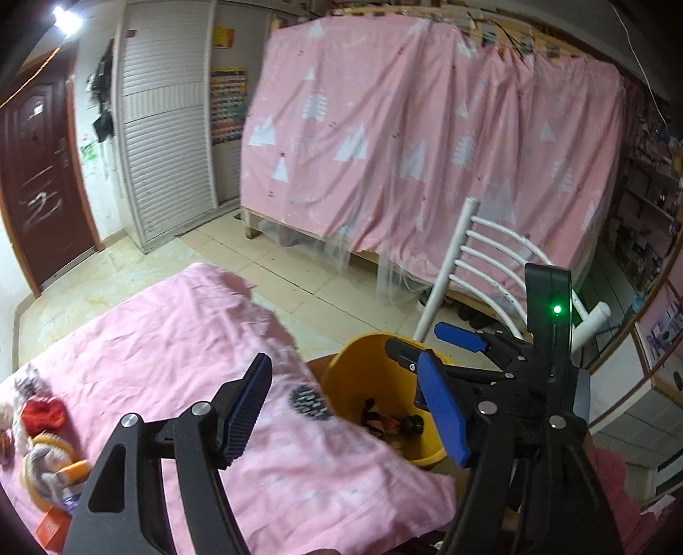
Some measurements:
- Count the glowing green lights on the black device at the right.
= One green light
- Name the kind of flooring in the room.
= Light-coloured tiles
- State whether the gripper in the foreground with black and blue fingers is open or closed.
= The gripper is open.
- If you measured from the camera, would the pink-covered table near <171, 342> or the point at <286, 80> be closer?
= pink-covered table near <171, 342>
